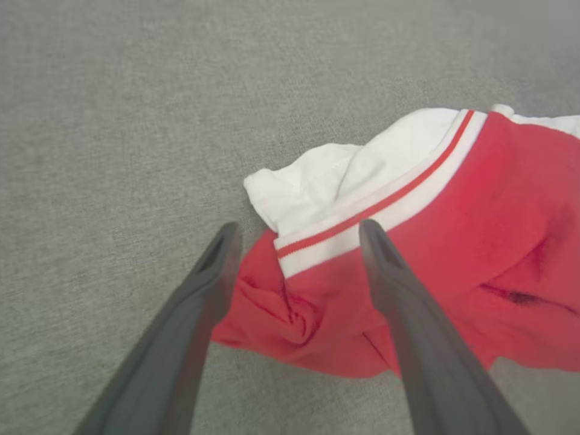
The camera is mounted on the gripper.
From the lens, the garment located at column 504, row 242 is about 12.7 centimetres away.
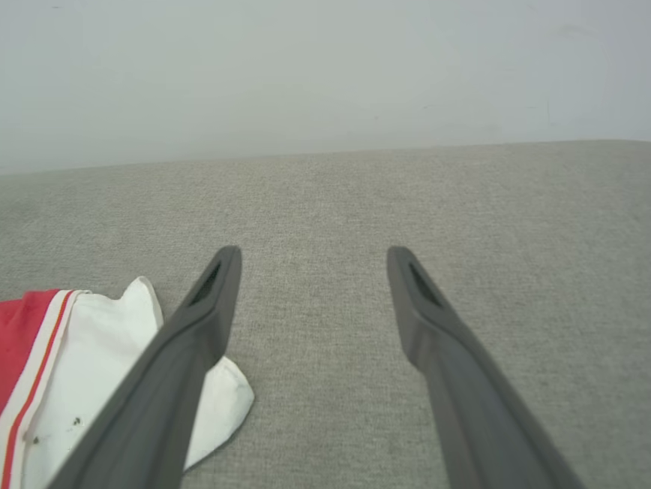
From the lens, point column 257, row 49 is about 47.1 centimetres away.
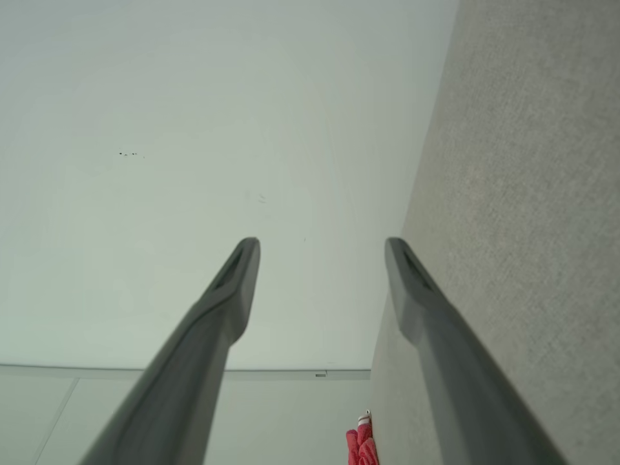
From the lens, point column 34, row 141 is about 60.3 centimetres away.
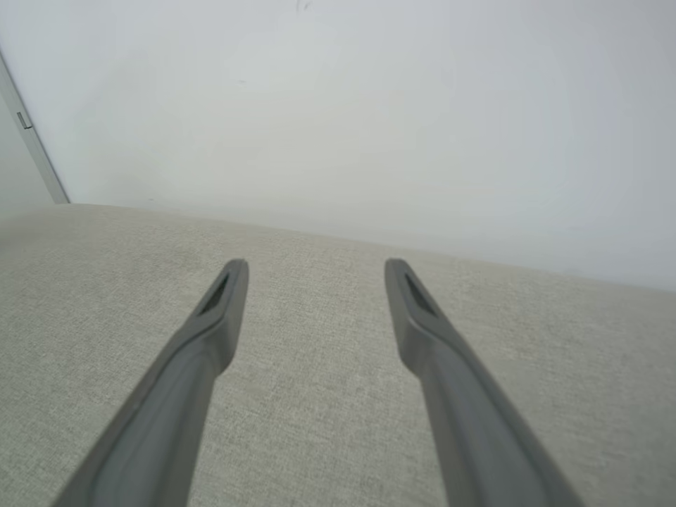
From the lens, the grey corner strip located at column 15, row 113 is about 65.1 centimetres away.
